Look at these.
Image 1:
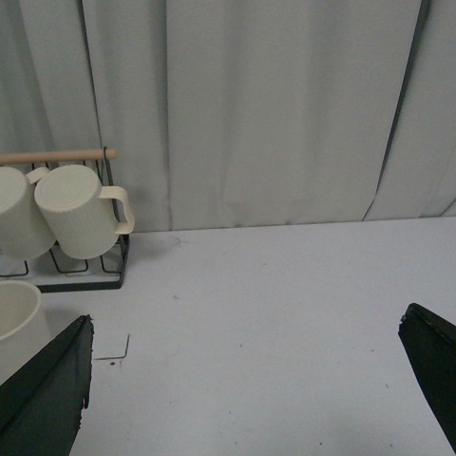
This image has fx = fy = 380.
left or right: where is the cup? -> left
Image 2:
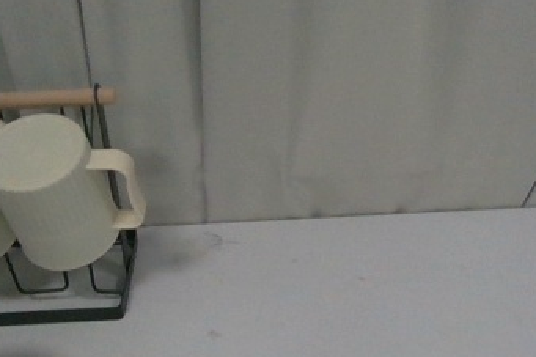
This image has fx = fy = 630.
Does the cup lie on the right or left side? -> left
